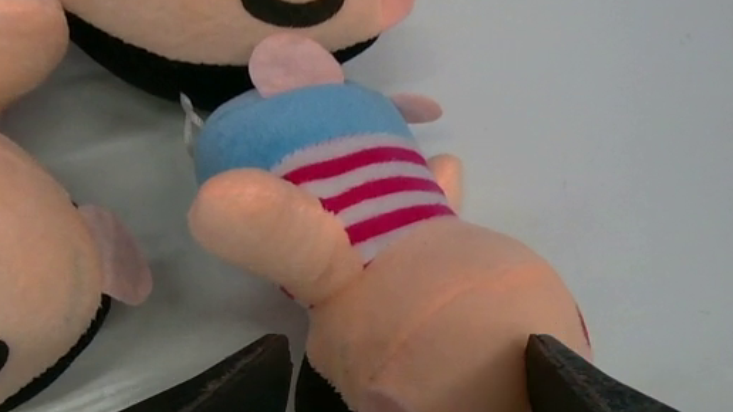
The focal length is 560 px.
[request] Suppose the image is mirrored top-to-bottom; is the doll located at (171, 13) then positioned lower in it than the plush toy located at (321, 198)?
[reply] yes
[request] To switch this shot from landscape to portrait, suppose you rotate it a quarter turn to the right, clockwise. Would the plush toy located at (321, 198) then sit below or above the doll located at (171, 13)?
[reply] below
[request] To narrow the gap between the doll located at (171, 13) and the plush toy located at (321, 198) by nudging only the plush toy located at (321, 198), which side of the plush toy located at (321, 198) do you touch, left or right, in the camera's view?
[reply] right
